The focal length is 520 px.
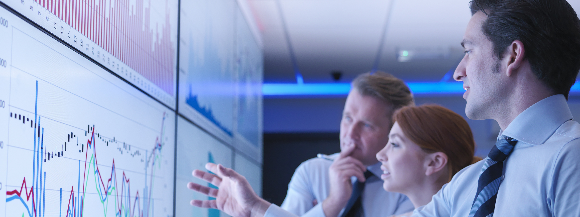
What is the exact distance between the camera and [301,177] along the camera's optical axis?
223 centimetres

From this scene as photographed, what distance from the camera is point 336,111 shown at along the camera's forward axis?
19.3ft

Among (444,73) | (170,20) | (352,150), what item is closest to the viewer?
(170,20)

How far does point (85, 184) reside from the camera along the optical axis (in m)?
1.07

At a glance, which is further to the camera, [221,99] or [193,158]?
[221,99]

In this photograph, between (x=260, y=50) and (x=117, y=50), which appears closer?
(x=117, y=50)

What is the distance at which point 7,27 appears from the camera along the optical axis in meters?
0.80

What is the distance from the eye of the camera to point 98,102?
1.14 m

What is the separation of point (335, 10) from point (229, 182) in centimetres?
208

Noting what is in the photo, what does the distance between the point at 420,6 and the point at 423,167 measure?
1.80 metres

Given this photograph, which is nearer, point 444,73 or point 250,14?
point 250,14

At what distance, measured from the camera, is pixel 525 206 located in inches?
39.4

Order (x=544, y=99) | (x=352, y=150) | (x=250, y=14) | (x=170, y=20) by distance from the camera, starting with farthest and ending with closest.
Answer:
(x=250, y=14), (x=352, y=150), (x=170, y=20), (x=544, y=99)

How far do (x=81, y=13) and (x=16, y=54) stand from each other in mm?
270

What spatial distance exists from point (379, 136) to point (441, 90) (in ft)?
12.4

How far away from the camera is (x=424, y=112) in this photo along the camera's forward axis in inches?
68.8

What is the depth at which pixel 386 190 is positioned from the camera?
1.91m

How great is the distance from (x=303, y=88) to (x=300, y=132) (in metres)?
0.50

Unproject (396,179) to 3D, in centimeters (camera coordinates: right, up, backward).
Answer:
(35, -23, -172)

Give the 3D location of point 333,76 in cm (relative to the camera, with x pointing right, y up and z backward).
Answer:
(43, 31, -512)

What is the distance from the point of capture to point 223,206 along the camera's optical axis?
4.91 feet

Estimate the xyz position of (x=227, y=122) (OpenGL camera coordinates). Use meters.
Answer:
(-0.31, -0.07, -2.59)

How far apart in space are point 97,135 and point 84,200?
0.15m
